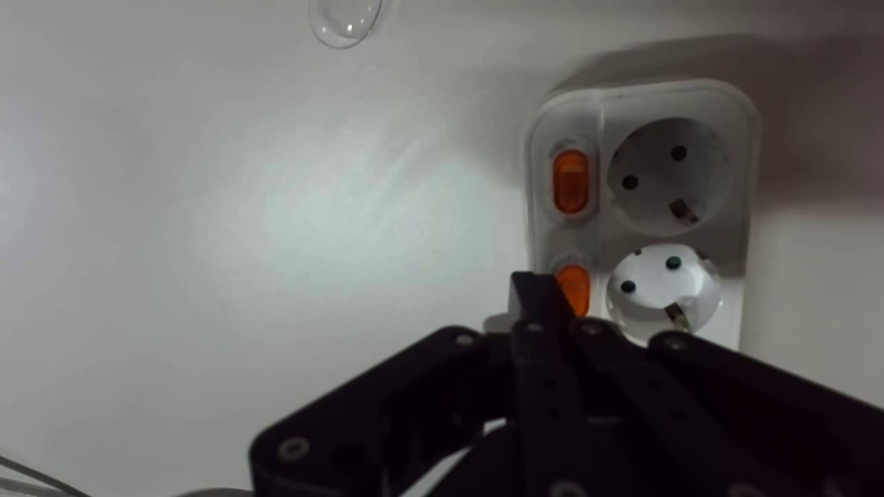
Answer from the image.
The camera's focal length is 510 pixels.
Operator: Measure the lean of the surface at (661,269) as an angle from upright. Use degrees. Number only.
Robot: 84
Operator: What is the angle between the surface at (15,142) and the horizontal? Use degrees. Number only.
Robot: 0
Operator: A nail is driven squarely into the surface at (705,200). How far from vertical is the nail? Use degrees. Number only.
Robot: 51
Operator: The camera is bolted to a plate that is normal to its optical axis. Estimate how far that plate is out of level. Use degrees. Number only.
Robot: 24
